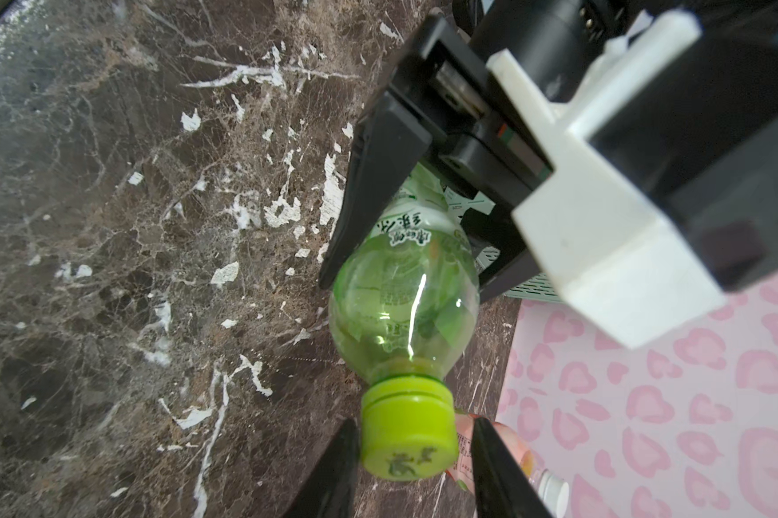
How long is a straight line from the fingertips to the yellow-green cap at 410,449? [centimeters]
1.4

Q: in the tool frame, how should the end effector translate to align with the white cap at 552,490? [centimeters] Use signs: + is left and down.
(-11.8, +18.9)

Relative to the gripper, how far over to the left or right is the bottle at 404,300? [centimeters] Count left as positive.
+0.4

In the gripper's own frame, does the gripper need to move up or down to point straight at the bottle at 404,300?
up

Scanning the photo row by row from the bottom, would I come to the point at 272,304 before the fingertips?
no

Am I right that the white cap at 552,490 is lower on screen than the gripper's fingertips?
yes

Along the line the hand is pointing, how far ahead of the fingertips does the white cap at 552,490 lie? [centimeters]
8.8

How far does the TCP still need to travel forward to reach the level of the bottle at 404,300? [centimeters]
2.6

